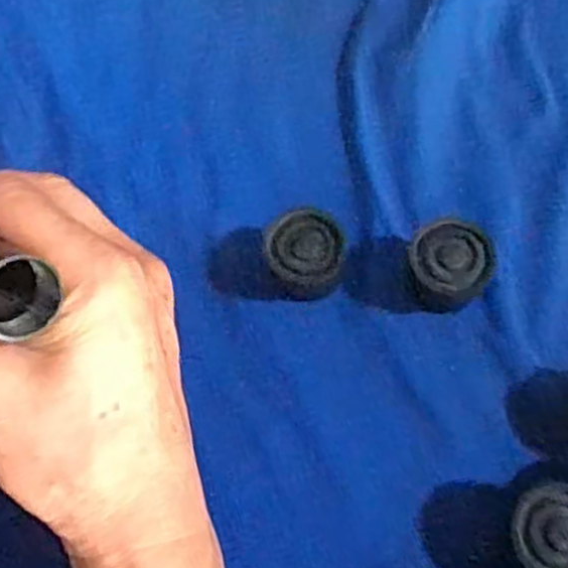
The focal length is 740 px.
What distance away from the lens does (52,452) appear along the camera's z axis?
222mm

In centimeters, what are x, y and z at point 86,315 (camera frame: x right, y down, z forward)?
(-6.0, 0.9, 22.6)

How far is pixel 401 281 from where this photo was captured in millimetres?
335

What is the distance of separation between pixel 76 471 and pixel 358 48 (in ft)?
0.849

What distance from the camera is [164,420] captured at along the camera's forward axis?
241 millimetres

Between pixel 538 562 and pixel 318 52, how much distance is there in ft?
0.860

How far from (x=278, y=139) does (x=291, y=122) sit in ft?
0.038

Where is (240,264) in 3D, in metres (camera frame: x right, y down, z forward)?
(-0.020, -0.009, 0.346)

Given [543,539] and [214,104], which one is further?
[214,104]

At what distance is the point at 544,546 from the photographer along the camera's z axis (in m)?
0.263

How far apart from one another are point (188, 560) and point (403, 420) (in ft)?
0.382

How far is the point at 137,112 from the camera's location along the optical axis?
0.389 m

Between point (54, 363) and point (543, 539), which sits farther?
point (543, 539)

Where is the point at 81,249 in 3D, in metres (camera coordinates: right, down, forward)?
(-0.063, -0.011, 0.230)

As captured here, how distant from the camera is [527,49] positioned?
1.222ft

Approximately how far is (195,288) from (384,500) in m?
0.124

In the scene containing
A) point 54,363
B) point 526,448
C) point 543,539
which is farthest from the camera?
point 526,448

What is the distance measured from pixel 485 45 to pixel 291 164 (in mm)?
119

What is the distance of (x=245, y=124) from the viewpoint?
380mm

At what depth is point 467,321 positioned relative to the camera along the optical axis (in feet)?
1.071

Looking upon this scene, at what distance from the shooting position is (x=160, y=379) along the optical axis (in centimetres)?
24.1

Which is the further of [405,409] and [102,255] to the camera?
[405,409]

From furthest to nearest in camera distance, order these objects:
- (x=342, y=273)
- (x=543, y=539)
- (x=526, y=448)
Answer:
(x=342, y=273) > (x=526, y=448) > (x=543, y=539)
